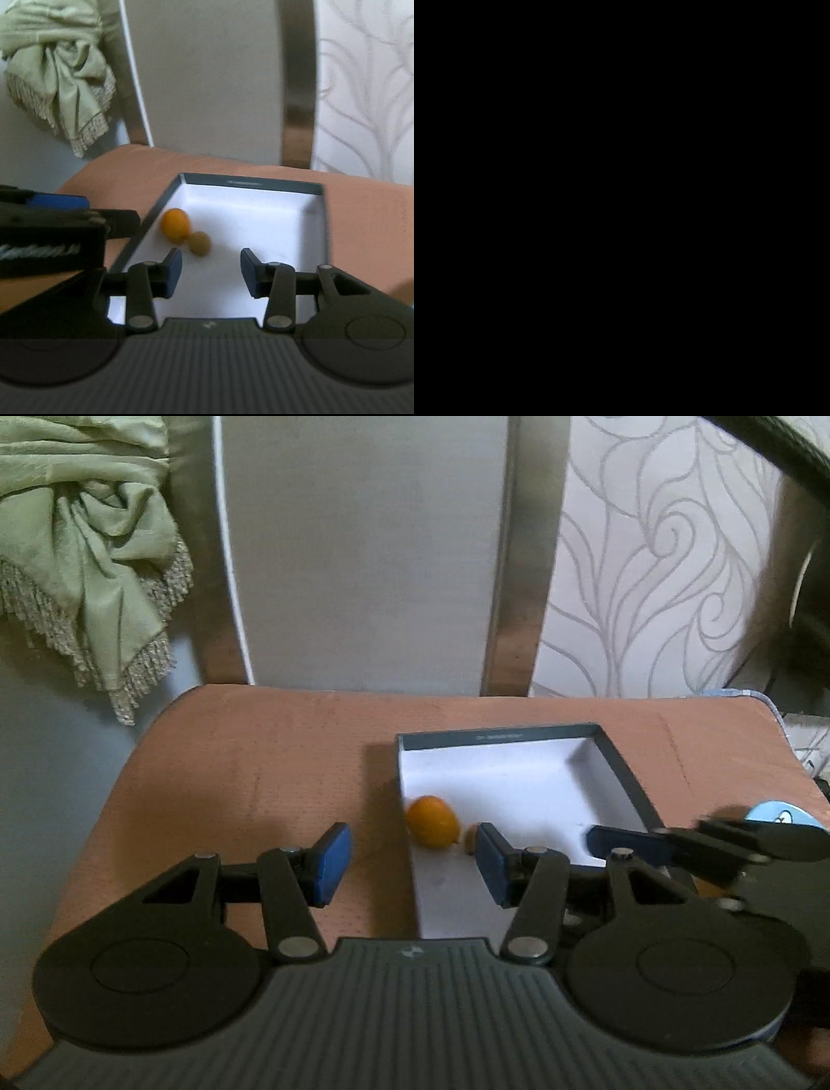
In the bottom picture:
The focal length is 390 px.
Depth to the orange fruit seen at column 432, row 821, please. Measure in millimetres. Digits only. 242
Verify: width of the orange fruit seen at column 432, row 821 > 60 millimetres? Answer yes or no. No
